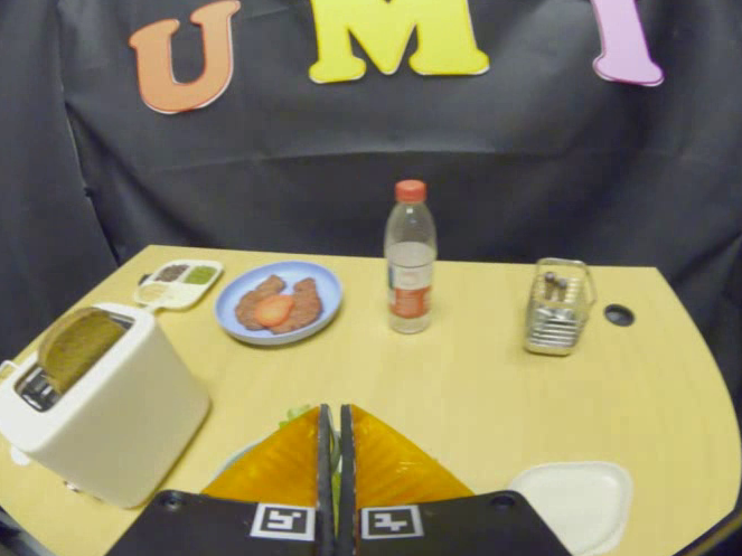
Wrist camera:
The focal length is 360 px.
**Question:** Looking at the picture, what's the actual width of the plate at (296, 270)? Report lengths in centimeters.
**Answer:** 20.9

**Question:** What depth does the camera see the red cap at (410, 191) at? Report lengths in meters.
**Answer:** 0.401

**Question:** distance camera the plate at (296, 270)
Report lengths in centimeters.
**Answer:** 64.8

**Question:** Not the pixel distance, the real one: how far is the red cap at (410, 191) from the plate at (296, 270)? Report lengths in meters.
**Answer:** 0.317

